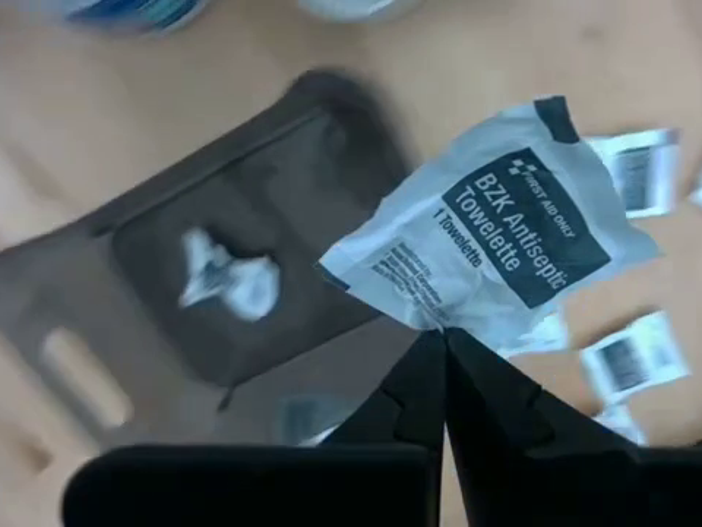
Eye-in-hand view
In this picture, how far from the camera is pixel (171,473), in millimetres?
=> Estimated at 36mm.
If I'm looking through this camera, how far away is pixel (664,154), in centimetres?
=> Somewhere near 24.5cm.
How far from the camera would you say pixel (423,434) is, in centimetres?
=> 5.9cm.
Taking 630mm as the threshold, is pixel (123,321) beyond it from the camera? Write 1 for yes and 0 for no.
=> 0
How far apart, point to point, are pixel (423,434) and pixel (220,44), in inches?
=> Approximately 9.7in.
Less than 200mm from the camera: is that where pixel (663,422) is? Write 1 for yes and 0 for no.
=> 0
